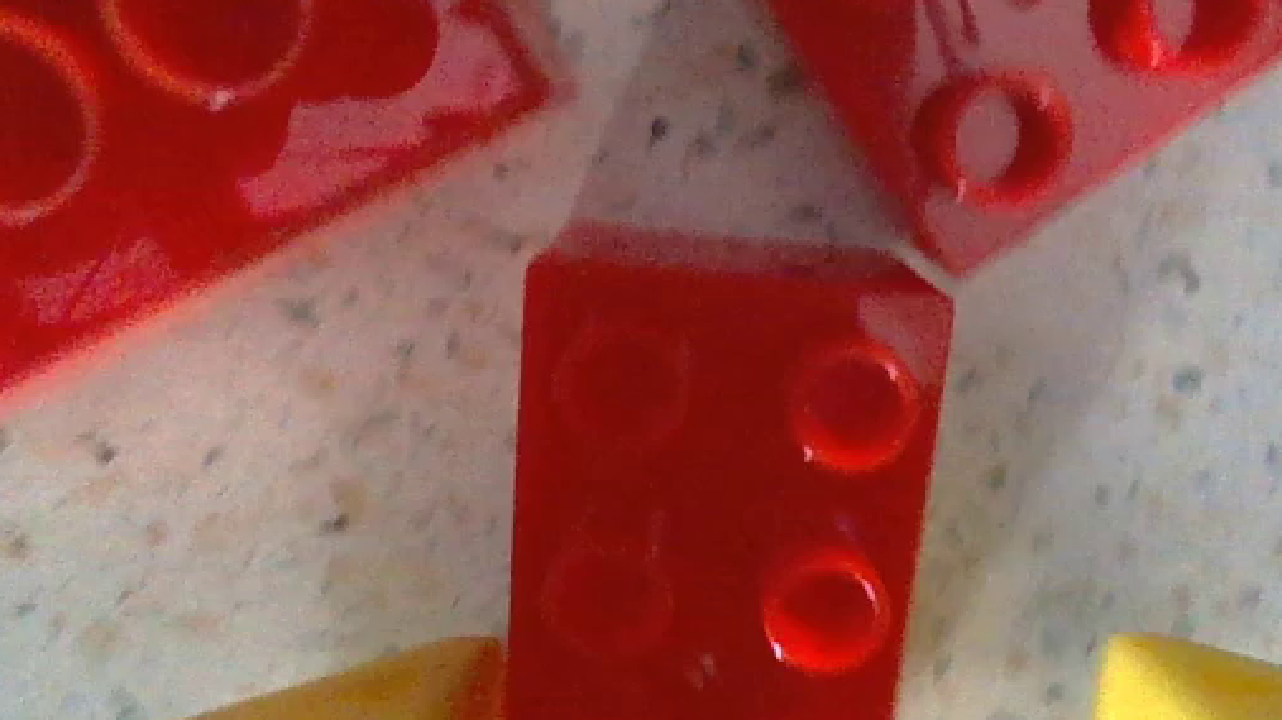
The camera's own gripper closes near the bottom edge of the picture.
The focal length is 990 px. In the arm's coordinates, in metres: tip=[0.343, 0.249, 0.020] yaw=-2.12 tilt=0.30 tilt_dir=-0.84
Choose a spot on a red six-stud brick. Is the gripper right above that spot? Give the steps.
Red six-stud brick: pixel (721, 562)
Where the gripper would land: (802, 685)
Gap right in the image ≈ -0.008 m
Gap up in the image ≈ 0.020 m
Image right, in the arm's axes = (cos(yaw), sin(yaw)) = (cos(-2.12), sin(-2.12)) = (-0.522, -0.853)
Image up, in the arm's axes = (-sin(yaw), cos(yaw)) = (0.853, -0.522)
Move = gap right · image right + gap up · image up = -0.008 · (-0.522, -0.853) + 0.020 · (0.853, -0.522) = (0.021, -0.004) m
New position = tip + move = (0.343, 0.249) + (0.021, -0.004) = (0.364, 0.245) m
Length of the move = √(0.021² + (-0.004)²) = 0.021 m
Lined up (within 0.02 m)? 0.021 ≥ 0.02, so no
